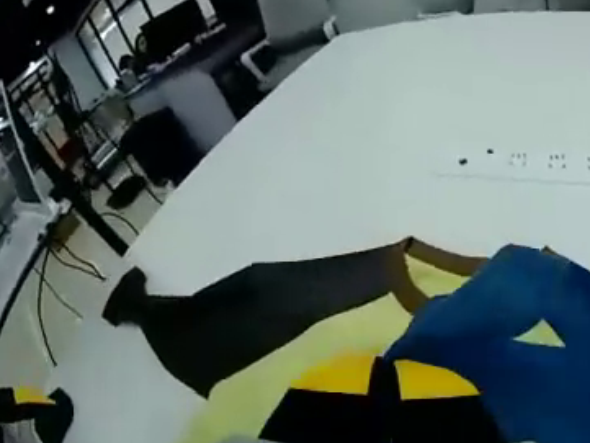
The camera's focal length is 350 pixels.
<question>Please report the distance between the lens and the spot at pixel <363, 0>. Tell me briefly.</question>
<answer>1935 millimetres, roughly.</answer>
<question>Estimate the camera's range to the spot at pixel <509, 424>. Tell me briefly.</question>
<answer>Roughly 152 millimetres from the viewpoint.</answer>
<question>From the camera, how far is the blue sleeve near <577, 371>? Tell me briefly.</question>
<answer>Roughly 146 millimetres.</answer>
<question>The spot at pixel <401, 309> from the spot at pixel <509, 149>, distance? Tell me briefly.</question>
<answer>roughly 216 millimetres</answer>
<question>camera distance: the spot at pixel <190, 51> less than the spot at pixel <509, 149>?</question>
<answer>no</answer>
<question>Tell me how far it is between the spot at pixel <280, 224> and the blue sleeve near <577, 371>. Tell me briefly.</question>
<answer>My estimate is 328 millimetres.</answer>
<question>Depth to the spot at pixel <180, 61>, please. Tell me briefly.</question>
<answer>The camera is 2216 millimetres from the spot at pixel <180, 61>.</answer>
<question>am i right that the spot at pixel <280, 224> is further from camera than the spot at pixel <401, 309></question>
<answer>yes</answer>
